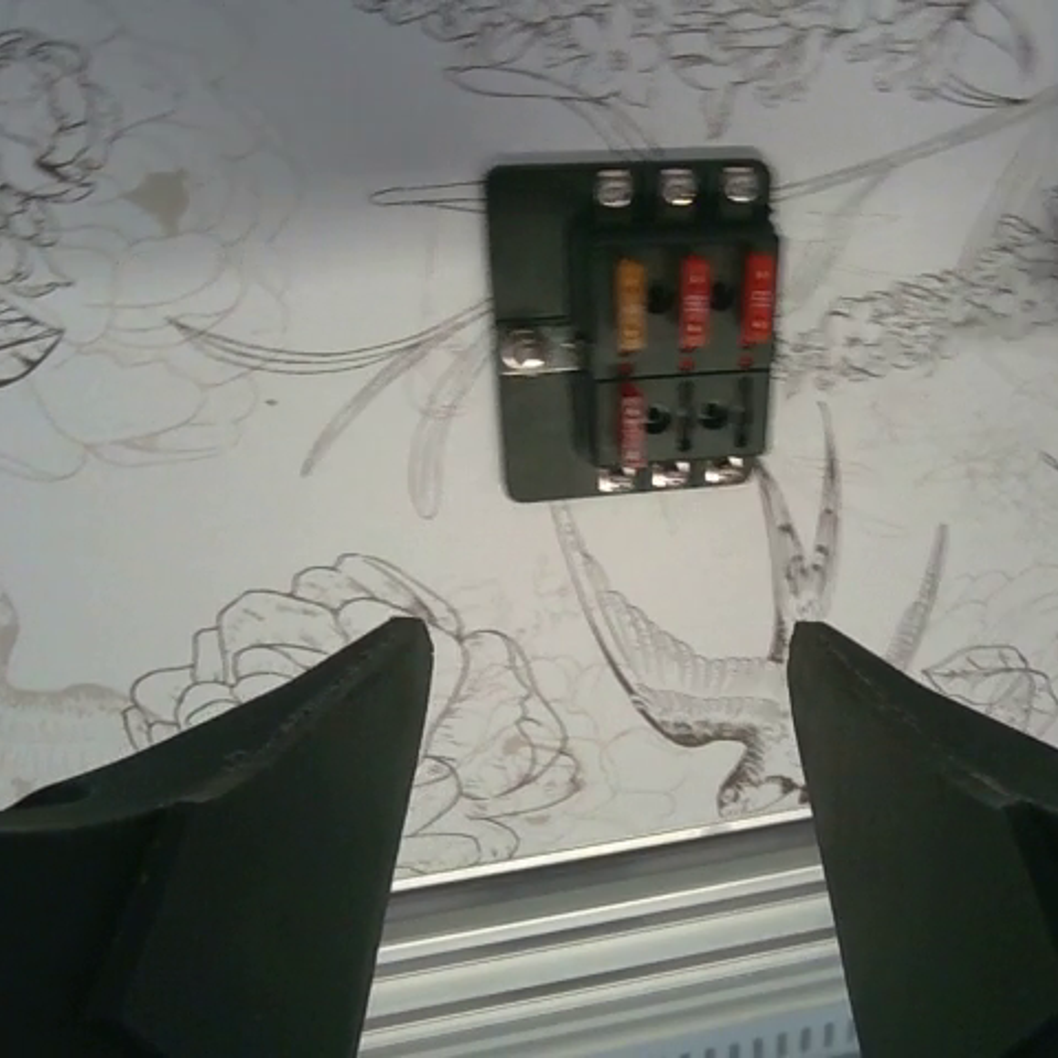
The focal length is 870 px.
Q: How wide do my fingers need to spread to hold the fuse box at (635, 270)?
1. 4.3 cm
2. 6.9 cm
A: 2.
